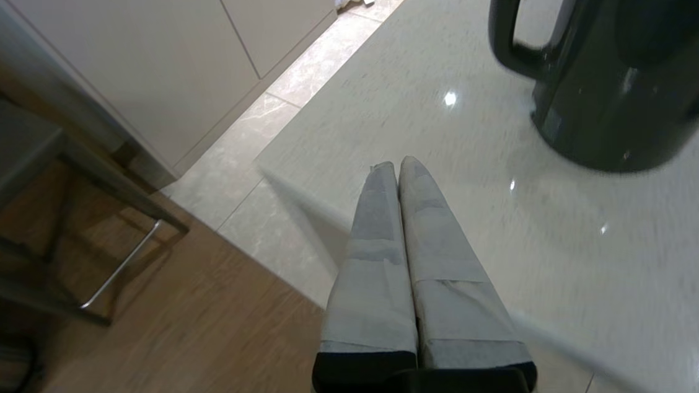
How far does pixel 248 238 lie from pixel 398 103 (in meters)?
1.05

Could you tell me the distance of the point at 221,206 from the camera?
150.2 cm

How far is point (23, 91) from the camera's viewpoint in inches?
52.32

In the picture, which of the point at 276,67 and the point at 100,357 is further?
the point at 276,67

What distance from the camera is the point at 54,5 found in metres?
1.06

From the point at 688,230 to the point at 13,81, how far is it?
5.564 ft

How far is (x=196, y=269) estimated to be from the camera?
4.525ft

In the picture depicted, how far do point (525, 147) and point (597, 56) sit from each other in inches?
4.72

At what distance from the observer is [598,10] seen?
0.27 metres

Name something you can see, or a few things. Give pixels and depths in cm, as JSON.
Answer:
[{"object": "kettle", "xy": [619, 75], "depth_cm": 29.2}]

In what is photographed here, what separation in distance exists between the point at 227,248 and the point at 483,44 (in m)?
1.14

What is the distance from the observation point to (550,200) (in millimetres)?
368

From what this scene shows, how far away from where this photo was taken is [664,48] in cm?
26.2

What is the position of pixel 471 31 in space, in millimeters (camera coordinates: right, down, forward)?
(153, -206, 502)

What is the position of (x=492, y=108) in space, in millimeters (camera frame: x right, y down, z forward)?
(156, -96, 435)

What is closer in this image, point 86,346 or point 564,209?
point 564,209

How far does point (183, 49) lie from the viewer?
1.40m

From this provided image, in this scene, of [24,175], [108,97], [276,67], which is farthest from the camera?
[276,67]
